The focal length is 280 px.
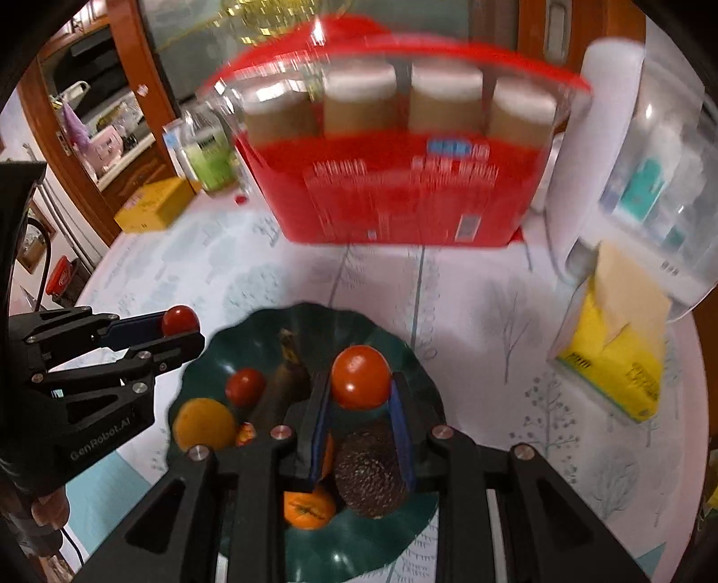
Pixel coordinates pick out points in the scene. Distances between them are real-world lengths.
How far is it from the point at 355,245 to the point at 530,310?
0.206 meters

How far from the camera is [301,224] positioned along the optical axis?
281mm

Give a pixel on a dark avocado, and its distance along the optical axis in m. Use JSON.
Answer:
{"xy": [370, 482], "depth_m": 0.137}

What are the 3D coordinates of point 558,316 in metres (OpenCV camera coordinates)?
(0.211, 0.008, 0.237)

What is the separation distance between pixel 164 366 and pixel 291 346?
0.089 metres

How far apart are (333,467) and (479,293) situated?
212mm

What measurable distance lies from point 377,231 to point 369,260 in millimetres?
34

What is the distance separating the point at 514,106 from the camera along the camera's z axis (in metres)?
0.141

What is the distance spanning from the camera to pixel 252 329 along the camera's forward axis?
24.0 centimetres

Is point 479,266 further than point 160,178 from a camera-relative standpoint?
No

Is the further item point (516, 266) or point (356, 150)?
point (516, 266)

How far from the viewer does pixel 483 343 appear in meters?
0.234

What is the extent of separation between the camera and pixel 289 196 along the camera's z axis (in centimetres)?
24.0

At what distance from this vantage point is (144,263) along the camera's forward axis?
0.351m

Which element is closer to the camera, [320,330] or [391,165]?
[391,165]

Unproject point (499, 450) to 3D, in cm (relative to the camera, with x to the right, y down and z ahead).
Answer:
(4.5, 4.5, 7.1)

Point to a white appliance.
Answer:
(637, 148)

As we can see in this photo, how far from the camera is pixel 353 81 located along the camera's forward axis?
147 mm

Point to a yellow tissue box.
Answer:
[615,350]

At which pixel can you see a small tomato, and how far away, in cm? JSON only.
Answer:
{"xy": [245, 387], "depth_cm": 20.3}

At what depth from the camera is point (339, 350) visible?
9.09 inches
